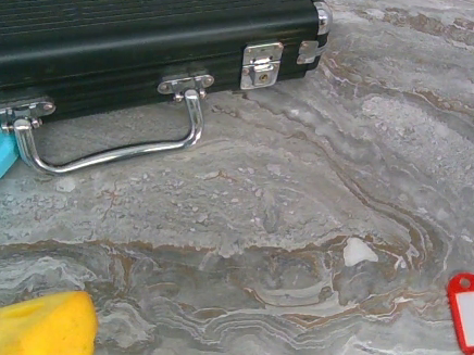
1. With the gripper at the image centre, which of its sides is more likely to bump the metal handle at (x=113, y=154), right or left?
left
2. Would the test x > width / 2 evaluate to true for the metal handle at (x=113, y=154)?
no
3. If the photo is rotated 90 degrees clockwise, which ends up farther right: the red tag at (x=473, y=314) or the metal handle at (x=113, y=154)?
the metal handle
